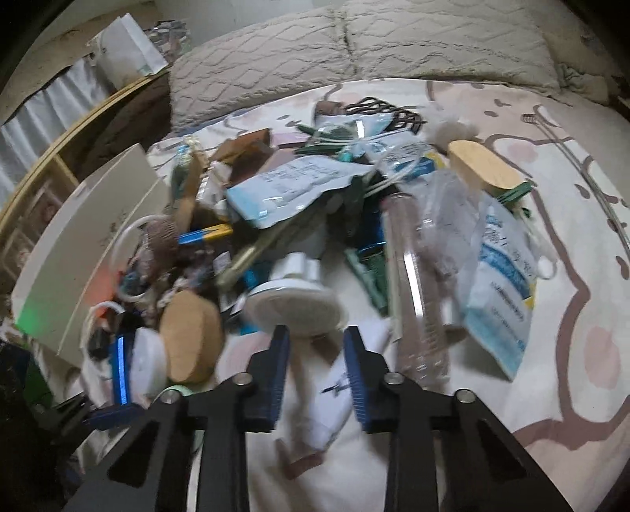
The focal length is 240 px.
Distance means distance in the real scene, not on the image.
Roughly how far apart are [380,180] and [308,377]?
11.6cm

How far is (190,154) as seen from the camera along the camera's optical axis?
17.2cm

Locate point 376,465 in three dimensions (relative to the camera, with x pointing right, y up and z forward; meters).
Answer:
(0.027, -0.087, 0.078)

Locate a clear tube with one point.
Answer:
(412, 284)

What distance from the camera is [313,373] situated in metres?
0.114

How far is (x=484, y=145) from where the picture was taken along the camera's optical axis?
0.179 meters

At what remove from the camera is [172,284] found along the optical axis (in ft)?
0.531

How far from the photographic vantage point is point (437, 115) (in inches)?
6.92

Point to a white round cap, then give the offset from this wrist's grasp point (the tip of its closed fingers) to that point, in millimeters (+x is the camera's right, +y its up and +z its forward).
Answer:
(293,303), offset (-11, 21, -23)

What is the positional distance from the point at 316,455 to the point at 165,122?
3.119ft

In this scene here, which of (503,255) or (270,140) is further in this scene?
(270,140)

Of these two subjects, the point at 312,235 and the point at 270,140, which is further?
the point at 270,140

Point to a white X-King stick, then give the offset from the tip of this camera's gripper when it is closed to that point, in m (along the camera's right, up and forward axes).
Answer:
[333,398], offset (0.007, -0.024, -0.027)

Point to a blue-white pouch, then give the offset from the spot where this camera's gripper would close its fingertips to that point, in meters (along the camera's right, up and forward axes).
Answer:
[502, 276], offset (0.082, 0.033, -0.044)

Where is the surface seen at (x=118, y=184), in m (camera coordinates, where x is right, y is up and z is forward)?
(-0.239, 0.102, 0.206)

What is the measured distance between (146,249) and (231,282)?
4.12 inches

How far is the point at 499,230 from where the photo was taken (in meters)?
0.099

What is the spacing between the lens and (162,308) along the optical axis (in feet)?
0.513

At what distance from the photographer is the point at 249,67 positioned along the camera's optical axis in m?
0.487

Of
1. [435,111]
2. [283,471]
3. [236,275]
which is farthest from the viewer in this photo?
[435,111]

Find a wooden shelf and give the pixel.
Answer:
[39, 181]

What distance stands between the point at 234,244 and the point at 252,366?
9.4 cm
